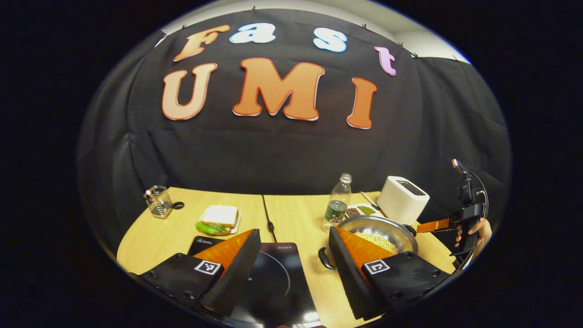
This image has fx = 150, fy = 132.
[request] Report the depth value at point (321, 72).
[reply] 48.3 centimetres, roughly.
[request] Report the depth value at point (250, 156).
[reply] 62.3 centimetres, roughly.
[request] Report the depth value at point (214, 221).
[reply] 36.9 centimetres, roughly.
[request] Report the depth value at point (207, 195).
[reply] 58.5 centimetres, roughly.
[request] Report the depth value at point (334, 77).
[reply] 49.6 centimetres, roughly.
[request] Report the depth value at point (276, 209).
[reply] 53.9 centimetres, roughly.
